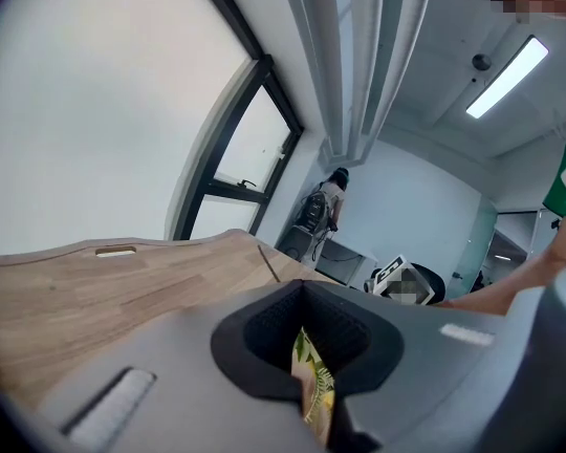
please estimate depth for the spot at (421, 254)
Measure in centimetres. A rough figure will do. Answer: 192 centimetres
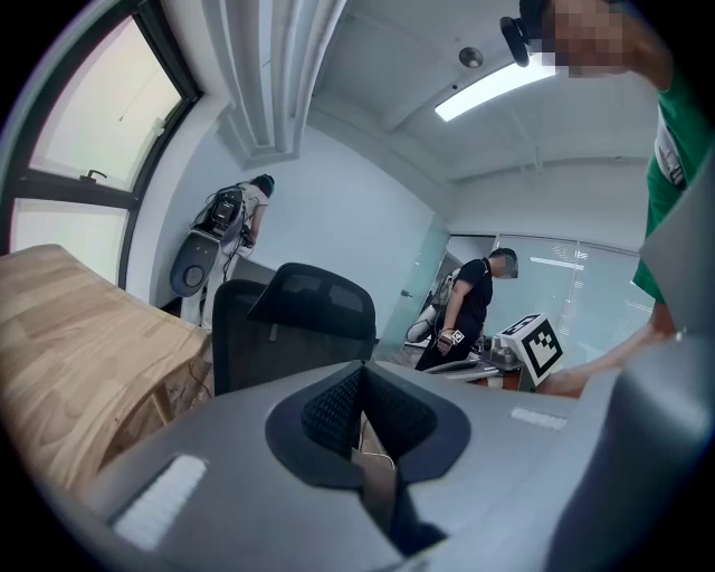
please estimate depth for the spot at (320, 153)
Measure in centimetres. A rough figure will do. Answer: 179 centimetres
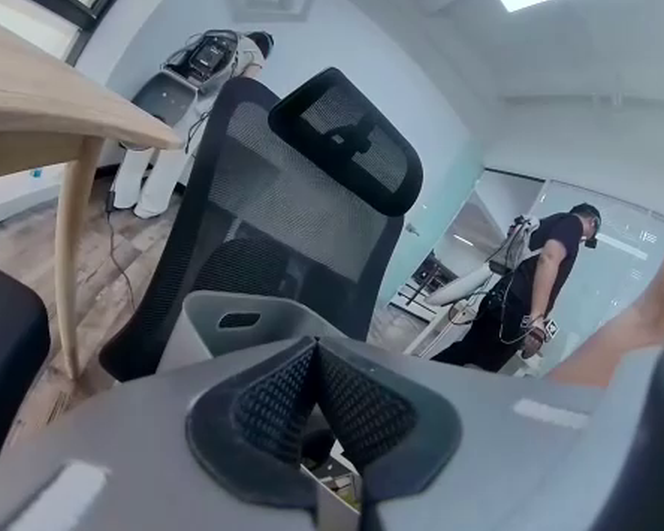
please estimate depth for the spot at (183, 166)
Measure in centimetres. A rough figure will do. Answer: 115 centimetres
